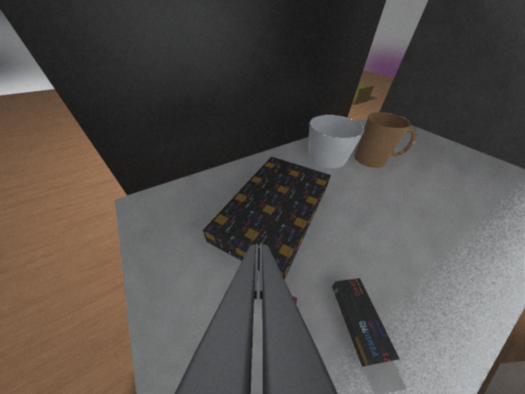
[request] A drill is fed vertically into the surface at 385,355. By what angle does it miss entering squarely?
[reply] 0 deg
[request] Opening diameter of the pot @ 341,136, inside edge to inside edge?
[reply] 12.7 cm
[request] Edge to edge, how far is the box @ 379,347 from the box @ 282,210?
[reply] 6.7 cm
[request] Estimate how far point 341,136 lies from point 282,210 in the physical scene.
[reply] 33.3 cm
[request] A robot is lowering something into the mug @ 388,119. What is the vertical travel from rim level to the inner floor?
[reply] 10.9 cm
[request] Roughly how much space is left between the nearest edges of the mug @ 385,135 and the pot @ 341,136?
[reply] 0.9 cm
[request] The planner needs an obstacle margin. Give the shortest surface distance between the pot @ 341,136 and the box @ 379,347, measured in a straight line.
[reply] 29.3 cm
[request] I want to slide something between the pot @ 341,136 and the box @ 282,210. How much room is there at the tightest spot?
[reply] 6.8 cm
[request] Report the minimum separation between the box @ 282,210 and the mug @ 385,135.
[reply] 15.0 cm
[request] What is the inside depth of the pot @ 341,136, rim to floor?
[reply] 8.9 cm
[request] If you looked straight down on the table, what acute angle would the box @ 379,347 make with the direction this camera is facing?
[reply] 9 deg
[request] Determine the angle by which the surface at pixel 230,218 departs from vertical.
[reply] 90 deg
